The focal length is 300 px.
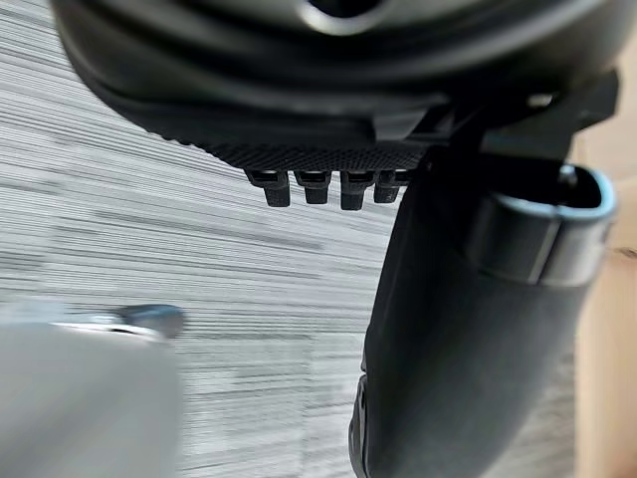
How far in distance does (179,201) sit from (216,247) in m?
0.113

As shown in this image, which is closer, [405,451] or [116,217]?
[405,451]

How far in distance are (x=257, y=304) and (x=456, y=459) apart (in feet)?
1.996

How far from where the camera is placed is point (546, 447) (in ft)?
3.382

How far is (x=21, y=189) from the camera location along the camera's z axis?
48.7 cm

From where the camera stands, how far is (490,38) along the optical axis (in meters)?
0.037

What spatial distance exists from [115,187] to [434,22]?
2.173 feet

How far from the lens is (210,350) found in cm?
58.6

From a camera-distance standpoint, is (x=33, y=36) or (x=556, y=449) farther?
(x=556, y=449)

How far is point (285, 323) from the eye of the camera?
0.661 meters

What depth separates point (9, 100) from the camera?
19.27 inches

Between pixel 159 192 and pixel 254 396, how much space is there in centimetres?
45.1

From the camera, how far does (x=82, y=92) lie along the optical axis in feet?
1.771

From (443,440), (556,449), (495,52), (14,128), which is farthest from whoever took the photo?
(556,449)

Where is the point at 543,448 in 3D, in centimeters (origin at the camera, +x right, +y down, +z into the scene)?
(73.6, 68.0, 102.1)

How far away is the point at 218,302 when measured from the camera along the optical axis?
1.978ft

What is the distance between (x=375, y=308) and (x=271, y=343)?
2.022 ft

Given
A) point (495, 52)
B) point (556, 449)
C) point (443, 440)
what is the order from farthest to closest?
point (556, 449), point (443, 440), point (495, 52)

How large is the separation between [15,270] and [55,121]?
0.868 ft

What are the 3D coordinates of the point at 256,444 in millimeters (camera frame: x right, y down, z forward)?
(-155, 392, 606)

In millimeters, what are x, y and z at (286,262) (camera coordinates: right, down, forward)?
(-105, 21, 675)

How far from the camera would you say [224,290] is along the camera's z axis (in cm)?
61.0
